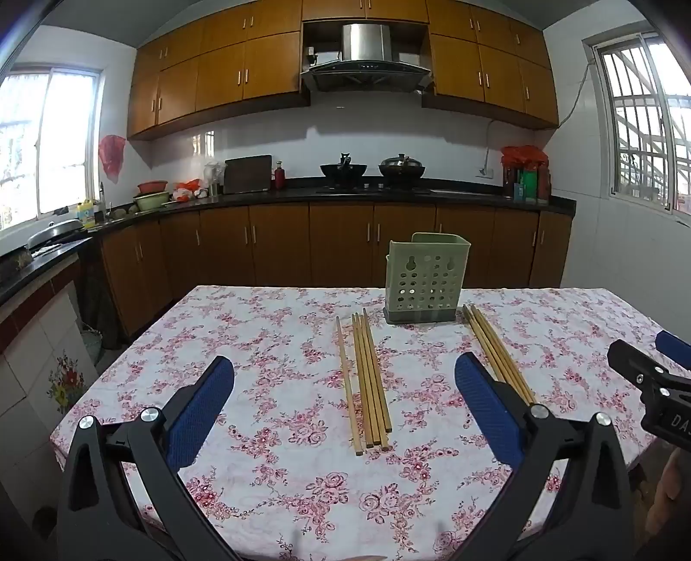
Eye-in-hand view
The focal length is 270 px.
Relative to the table at (259, 475), the green perforated utensil holder at (426, 278) is further back by 0.23 m.
Taking depth into account, the green perforated utensil holder at (426, 278) and the back wall at (345, 128) are 1.88 m apart.
The spot at pixel (296, 430) appears at a camera distance of 0.25 m.
Measured in 3D, the distance from the table at (259, 475) to the spot at pixel (296, 430) is 0.07 m.
The back wall at (345, 128) lies at roughly 1.86 m from the camera.
